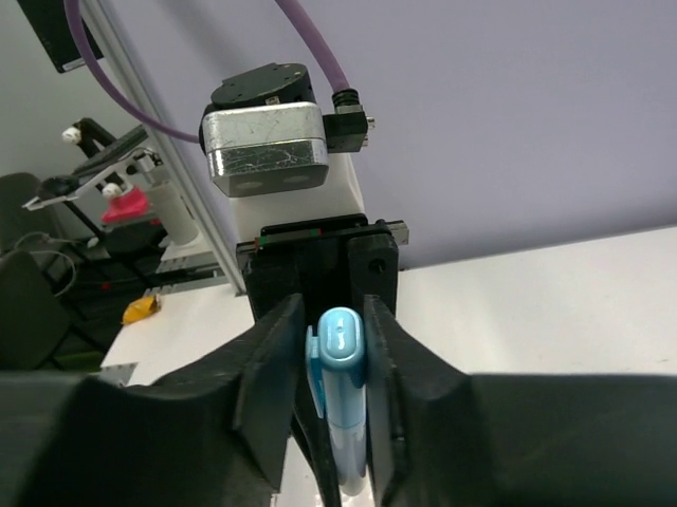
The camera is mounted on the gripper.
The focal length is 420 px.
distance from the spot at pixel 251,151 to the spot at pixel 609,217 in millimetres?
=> 938 millimeters
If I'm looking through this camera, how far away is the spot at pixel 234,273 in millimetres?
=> 956 millimeters
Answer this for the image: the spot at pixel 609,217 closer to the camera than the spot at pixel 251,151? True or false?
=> False
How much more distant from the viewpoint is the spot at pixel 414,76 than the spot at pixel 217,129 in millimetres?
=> 565 millimeters
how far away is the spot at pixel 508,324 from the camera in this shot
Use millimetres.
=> 738 millimeters
